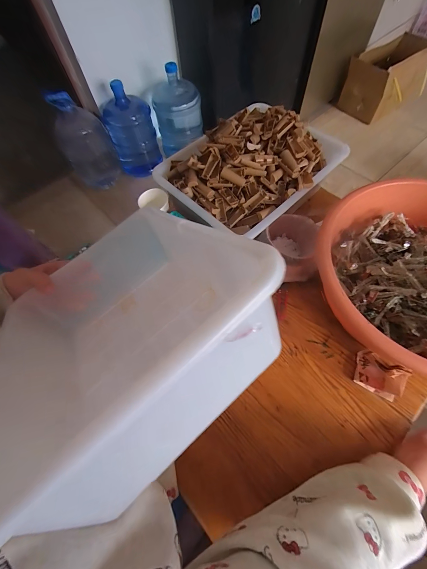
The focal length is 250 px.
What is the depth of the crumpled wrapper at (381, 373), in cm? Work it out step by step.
Endpoints: (355, 363), (405, 388)
Real span ~ 9.7 cm
Span in pixels = sqrt((405 - 355)**2 + (388 - 363)**2) = 56 px
Depth = focal length * real span / span in pixels = 250 * 9.7 / 56 = 43.3 cm
